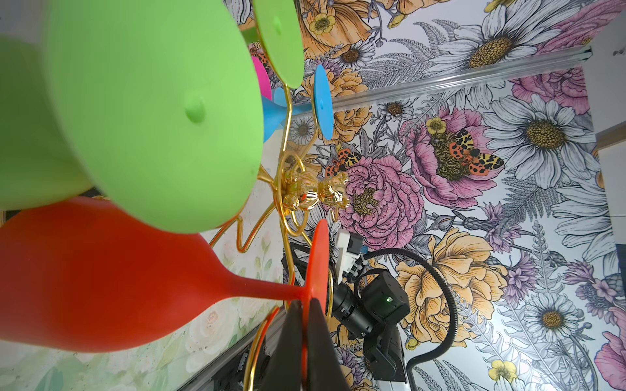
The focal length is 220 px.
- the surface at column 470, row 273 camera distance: 0.678m.
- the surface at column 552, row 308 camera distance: 0.606m.
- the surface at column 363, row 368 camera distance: 0.081m.
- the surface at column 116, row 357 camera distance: 0.308m.
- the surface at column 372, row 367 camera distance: 0.067m.
